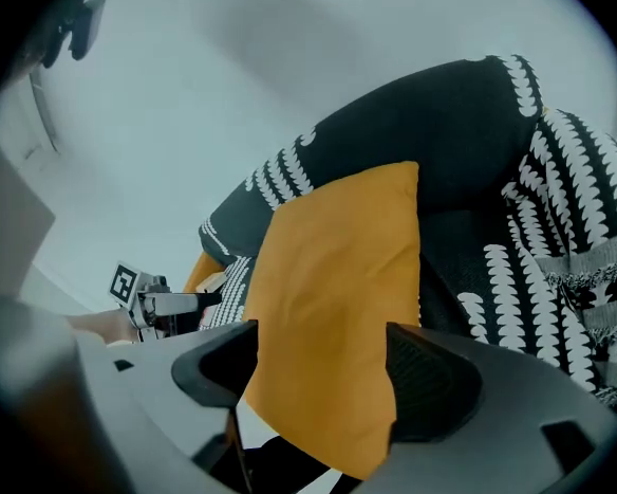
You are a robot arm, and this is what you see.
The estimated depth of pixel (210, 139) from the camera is 16.8in.
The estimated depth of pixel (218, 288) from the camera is 33.0in.
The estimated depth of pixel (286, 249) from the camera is 13.6in.
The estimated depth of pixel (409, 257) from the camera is 8.1in.
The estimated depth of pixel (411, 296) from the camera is 7.2in.
